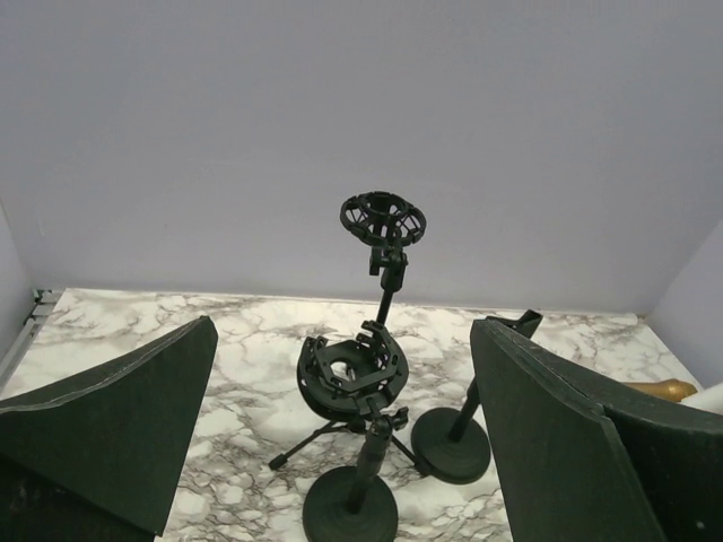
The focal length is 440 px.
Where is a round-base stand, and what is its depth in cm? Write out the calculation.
Position in the image: (330, 522)
Endpoints: (304, 504), (395, 504)
Span in the image = 395 − 304 = 91 px
Actual span ≈ 10.6 cm
Depth = focal length × actual span / span in the image = 440 × 10.6 / 91 = 51.3 cm
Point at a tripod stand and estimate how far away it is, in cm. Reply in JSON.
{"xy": [334, 377], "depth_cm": 39.5}
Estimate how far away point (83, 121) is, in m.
0.570
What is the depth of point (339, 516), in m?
0.487
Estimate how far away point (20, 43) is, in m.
0.509
